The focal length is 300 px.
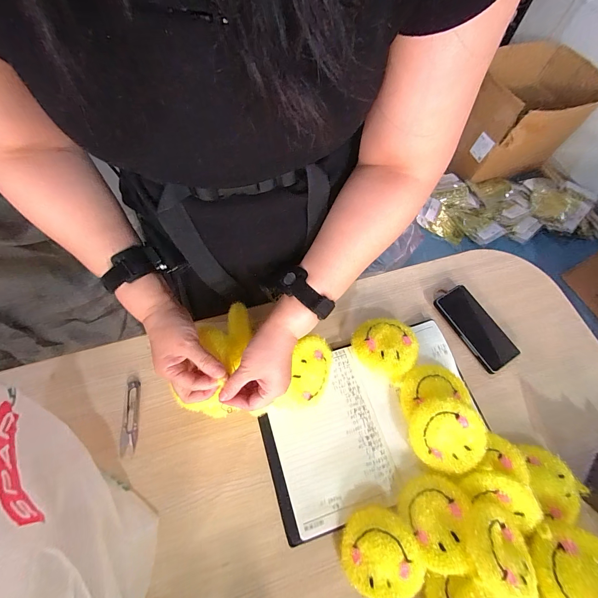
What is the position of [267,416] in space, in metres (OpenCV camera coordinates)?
(-0.052, 0.199, 0.507)

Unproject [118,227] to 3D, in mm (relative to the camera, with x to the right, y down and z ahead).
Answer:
(-211, -84, 351)

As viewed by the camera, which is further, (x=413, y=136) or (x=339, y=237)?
(x=339, y=237)

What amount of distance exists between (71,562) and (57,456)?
0.410 feet

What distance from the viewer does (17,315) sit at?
76.3 centimetres

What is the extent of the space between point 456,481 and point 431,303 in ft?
1.00

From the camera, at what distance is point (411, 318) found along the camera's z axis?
59.5 centimetres

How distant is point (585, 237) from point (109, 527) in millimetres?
2104

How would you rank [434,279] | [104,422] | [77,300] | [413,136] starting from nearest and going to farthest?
[413,136]
[104,422]
[434,279]
[77,300]

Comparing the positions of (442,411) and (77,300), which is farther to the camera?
(77,300)

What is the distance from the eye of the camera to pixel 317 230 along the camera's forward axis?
36.7cm

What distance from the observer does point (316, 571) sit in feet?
1.42

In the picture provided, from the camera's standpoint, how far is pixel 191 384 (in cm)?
35.7

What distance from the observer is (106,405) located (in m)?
0.51

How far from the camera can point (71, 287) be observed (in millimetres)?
764

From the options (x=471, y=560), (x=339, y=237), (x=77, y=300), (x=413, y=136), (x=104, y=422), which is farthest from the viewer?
(x=77, y=300)

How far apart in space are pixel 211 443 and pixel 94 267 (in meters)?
0.33

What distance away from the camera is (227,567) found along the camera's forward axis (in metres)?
0.43

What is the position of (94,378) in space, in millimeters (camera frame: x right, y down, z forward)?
(-358, 139, 525)

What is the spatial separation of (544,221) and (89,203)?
1.91 metres

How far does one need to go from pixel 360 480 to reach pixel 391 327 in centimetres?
25.2

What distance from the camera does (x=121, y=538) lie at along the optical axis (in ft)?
1.28
